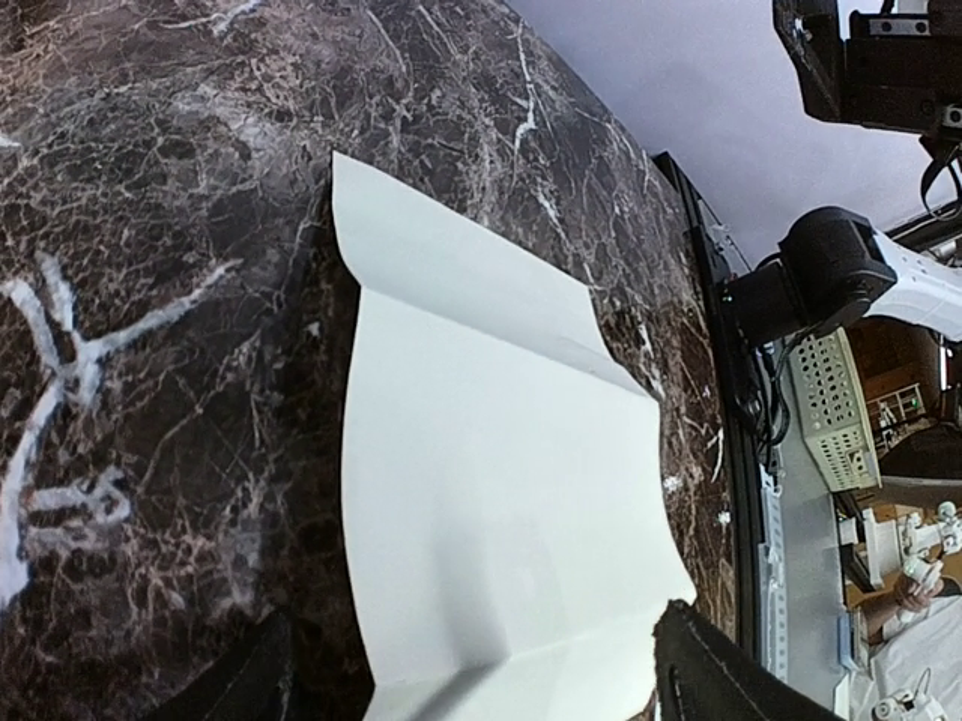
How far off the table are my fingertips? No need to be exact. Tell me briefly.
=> The tool tip's height over the table is 3 centimetres.
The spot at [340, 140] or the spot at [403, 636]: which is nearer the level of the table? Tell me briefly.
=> The one that's lower is the spot at [340, 140].
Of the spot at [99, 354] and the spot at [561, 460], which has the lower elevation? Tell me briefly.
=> The one that's lower is the spot at [99, 354].
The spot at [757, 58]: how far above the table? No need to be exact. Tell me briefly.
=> Measured up from the table, the spot at [757, 58] is at 14 centimetres.
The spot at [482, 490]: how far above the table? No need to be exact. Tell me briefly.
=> Measured up from the table, the spot at [482, 490] is at 2 centimetres.
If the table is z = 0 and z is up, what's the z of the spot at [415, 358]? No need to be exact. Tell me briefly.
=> The spot at [415, 358] is 2 centimetres above the table.
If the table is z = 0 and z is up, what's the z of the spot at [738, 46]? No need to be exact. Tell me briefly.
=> Relative to the table, the height of the spot at [738, 46] is 13 centimetres.
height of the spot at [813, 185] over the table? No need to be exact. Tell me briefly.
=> Measured up from the table, the spot at [813, 185] is at 13 centimetres.
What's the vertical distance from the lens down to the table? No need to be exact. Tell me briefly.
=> The lens's height over the table is 11 centimetres.
